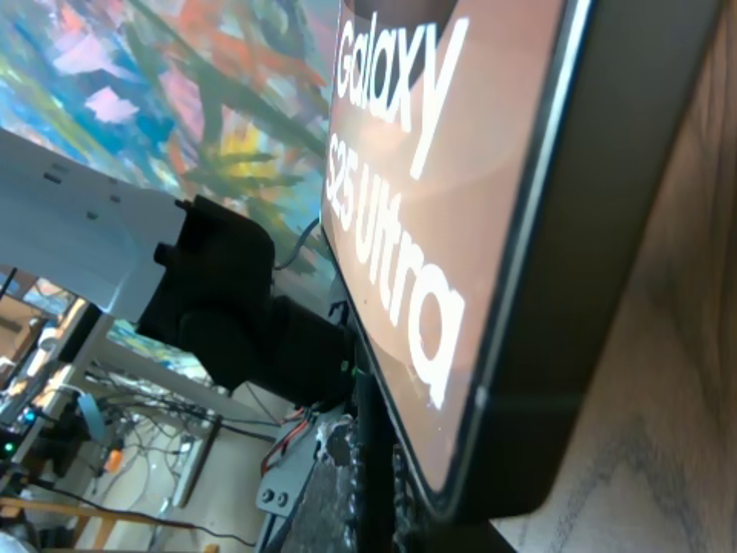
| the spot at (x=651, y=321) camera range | 23.5 cm |
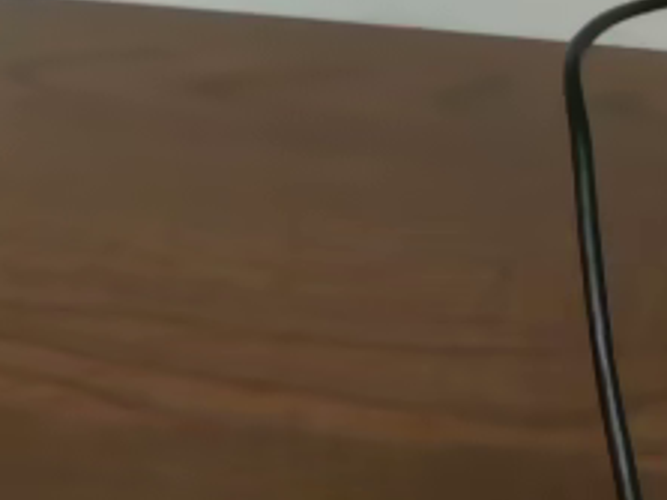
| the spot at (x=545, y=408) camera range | 33.8 cm |
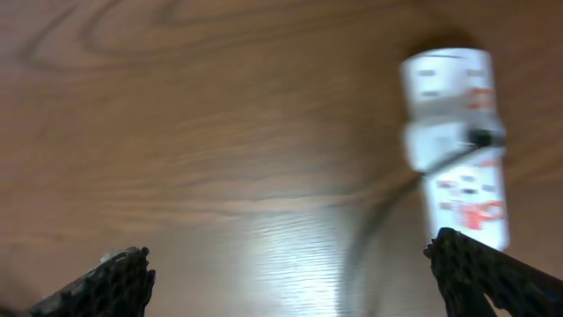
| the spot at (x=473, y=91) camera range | 25.6 cm |
